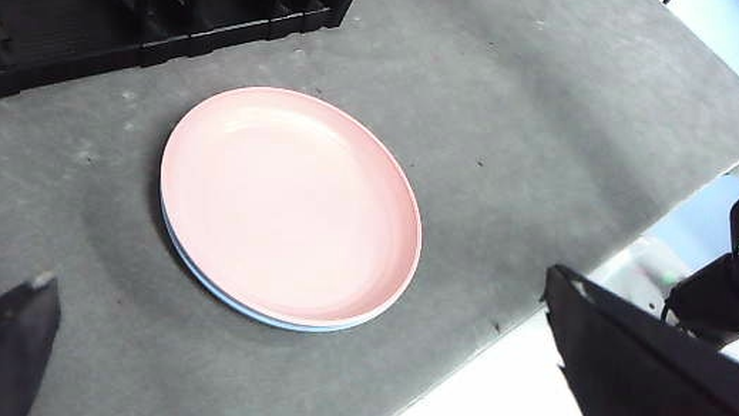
From the camera, how far is the pink plate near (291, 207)? No need to be exact. Use a full sentence.
Answer:
The depth at the pink plate is 20 inches.
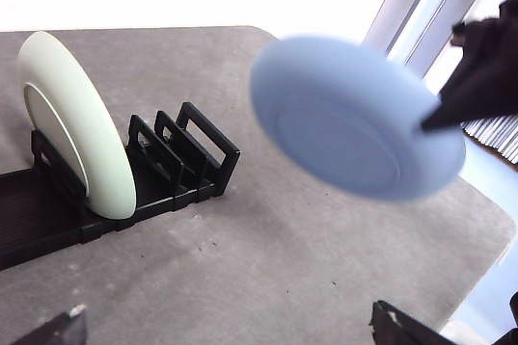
From the camera, how far is the blue plate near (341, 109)? No need to be exact. Use a full sentence.
Answer:
The depth at the blue plate is 14 inches.
